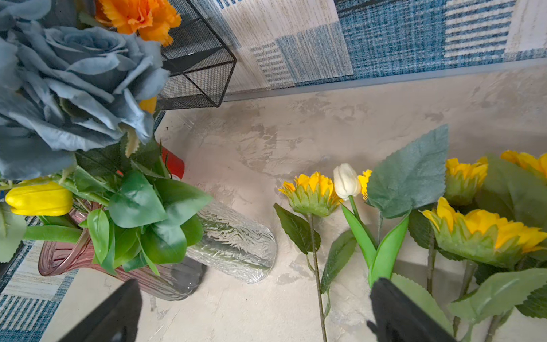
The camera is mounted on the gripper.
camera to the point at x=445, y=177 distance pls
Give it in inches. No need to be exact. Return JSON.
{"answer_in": 11}

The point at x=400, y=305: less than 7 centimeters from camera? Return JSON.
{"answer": false}

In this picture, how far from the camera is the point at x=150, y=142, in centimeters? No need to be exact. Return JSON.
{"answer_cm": 21}

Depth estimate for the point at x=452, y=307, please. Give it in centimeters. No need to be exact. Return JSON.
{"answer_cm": 23}

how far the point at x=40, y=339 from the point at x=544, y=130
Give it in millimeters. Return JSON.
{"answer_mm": 1087}

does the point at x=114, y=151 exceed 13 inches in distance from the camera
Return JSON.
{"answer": false}

